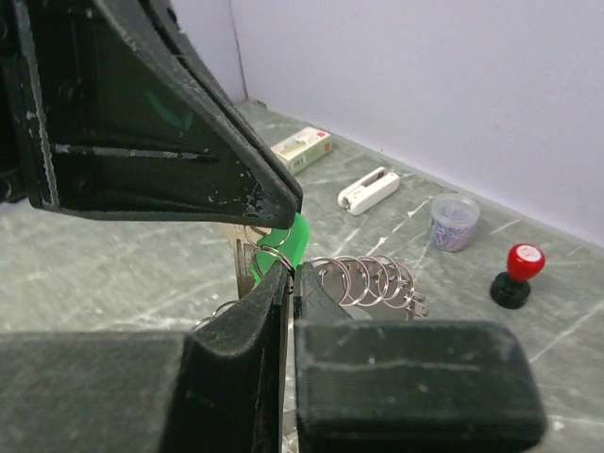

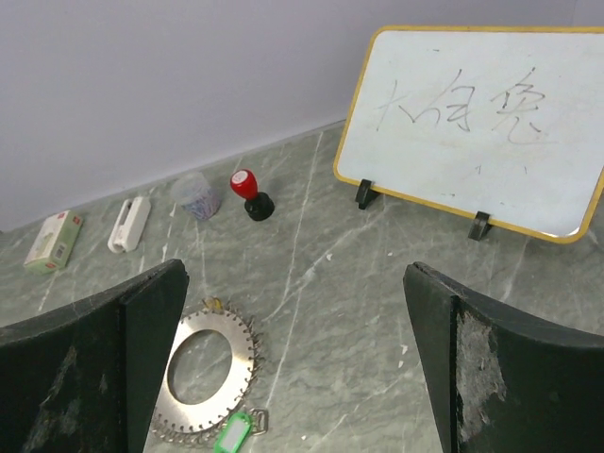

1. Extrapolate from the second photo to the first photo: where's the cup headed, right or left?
right
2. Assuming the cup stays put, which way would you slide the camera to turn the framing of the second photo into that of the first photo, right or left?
left
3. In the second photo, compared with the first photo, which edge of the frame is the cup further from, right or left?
right
